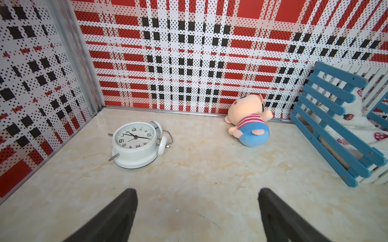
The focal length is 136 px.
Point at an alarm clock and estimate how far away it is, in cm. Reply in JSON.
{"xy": [135, 145], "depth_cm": 32.3}
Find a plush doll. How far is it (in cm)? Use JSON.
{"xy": [250, 130], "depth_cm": 37.1}
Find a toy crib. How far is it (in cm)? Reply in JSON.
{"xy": [328, 130], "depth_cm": 41.7}
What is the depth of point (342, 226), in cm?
25.9
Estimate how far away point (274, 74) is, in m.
0.50
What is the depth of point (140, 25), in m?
0.41
